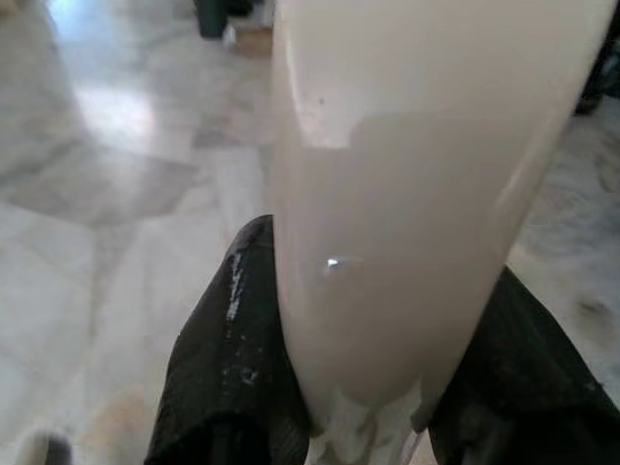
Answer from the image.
Please report the distance between the lens and the spot at pixel (154, 305). (Unit: inches) No need to be exact.
=> Measured from the camera, the spot at pixel (154, 305) is 37 in away.
What's the length of the vector from the spot at pixel (472, 108) to the spot at pixel (154, 305)? (Unit: inches) No need to be exact.
=> The Euclidean distance from the spot at pixel (472, 108) to the spot at pixel (154, 305) measures 37 in.
Estimate depth: the spot at pixel (13, 440). (Unit: inches) No need to be exact.
=> In camera coordinates, the spot at pixel (13, 440) has a depth of 30 in.
Judging from the image, how far is the spot at pixel (13, 440) from the spot at pixel (14, 316)? (Unit: inches) No need to be exact.
=> The direct distance between the spot at pixel (13, 440) and the spot at pixel (14, 316) works out to 10 in.
How far is the spot at pixel (32, 338) from the spot at pixel (466, 227)? (Unit: inches) No need to be exact.
=> The distance separating the spot at pixel (32, 338) and the spot at pixel (466, 227) is roughly 40 in.
Can you see whether the spot at pixel (466, 227) or the spot at pixel (32, 338) is farther from the camera?
=> Of the spot at pixel (466, 227) and the spot at pixel (32, 338), the one sitting further away is the spot at pixel (32, 338).
